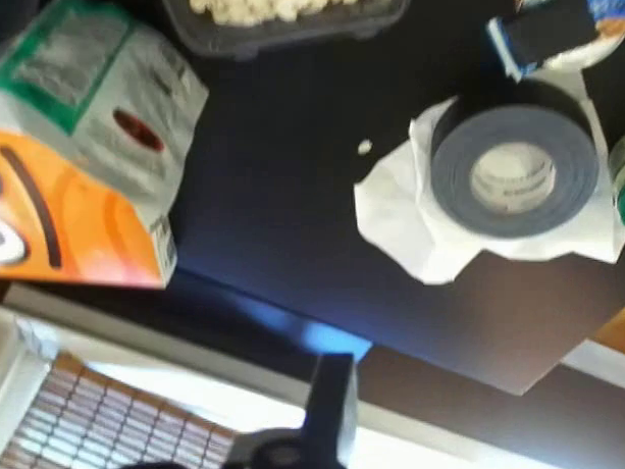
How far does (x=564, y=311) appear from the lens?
0.846m

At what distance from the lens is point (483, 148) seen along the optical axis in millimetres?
656

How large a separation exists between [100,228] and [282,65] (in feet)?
0.823

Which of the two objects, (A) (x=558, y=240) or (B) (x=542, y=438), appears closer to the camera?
(A) (x=558, y=240)

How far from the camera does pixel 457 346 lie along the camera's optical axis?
0.918 metres

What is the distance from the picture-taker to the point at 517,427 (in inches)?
63.33

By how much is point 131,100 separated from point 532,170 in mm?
352

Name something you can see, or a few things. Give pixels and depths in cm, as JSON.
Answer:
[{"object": "packet", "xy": [114, 103], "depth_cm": 58.3}]

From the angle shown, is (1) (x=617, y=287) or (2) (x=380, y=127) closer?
(2) (x=380, y=127)

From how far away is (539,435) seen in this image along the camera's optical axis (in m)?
1.616

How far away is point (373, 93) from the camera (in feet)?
2.257

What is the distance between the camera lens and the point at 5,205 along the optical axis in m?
0.776

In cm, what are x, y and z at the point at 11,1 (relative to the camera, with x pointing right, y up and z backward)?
(-23.3, 18.3, -64.9)

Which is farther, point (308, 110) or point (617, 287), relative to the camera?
point (617, 287)

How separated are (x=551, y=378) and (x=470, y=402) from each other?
279 millimetres

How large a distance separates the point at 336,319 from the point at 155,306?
1.892 ft

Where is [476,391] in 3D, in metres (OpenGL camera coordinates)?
(0.368, -0.351, -1.627)

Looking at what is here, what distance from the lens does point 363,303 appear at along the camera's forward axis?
88.7 cm
